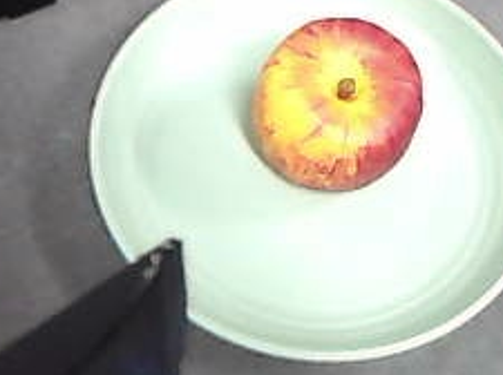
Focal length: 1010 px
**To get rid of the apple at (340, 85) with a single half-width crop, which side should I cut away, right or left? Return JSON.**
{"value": "right"}

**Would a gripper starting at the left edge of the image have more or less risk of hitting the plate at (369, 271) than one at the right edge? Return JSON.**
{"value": "less"}

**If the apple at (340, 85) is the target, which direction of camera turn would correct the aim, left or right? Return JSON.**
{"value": "right"}

